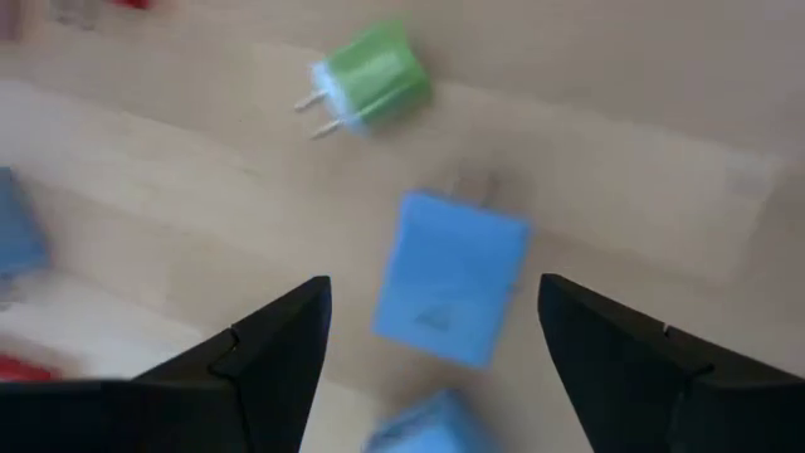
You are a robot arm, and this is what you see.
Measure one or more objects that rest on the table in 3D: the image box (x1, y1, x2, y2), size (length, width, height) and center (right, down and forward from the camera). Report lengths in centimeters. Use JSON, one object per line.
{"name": "green power adapter", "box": [296, 21, 431, 138], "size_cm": [5.6, 3.0, 3.0], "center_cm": [-1.8, -5.0, 15.4]}

